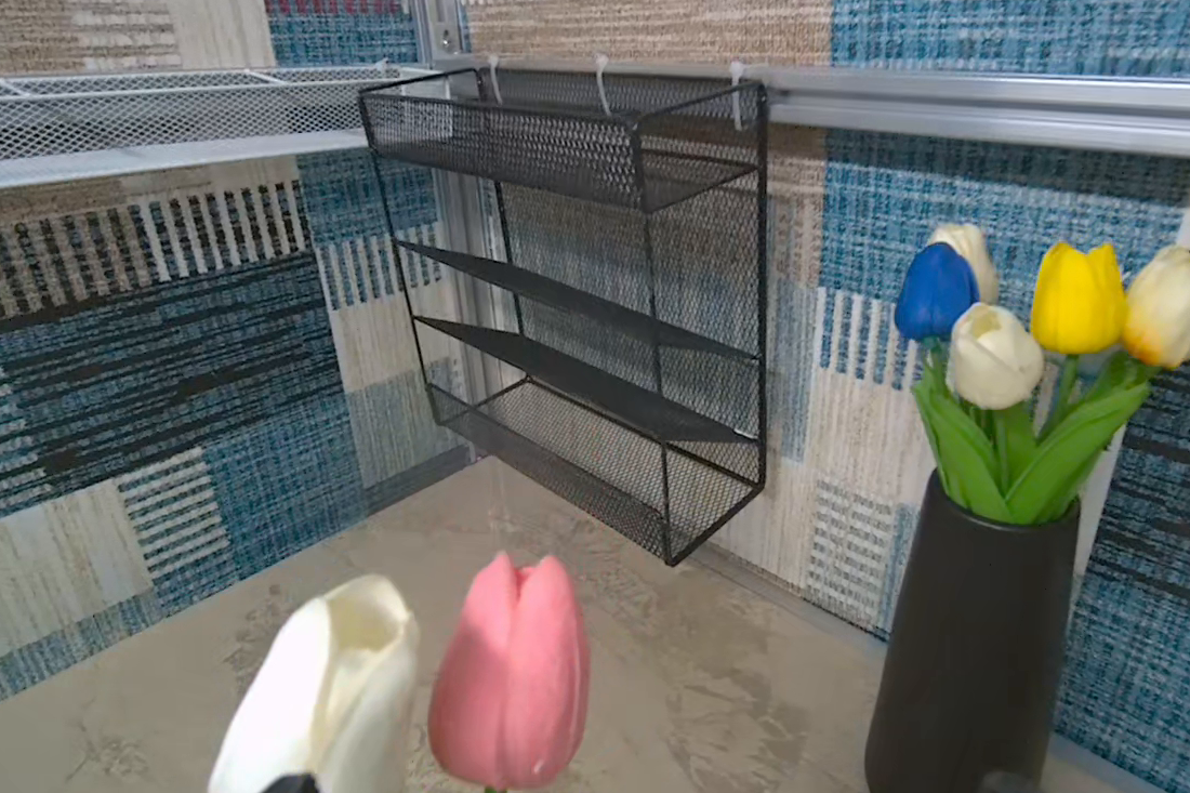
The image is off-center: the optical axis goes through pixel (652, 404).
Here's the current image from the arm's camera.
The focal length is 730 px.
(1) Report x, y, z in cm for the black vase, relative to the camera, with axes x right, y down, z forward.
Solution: (16.6, 13.8, 38.2)
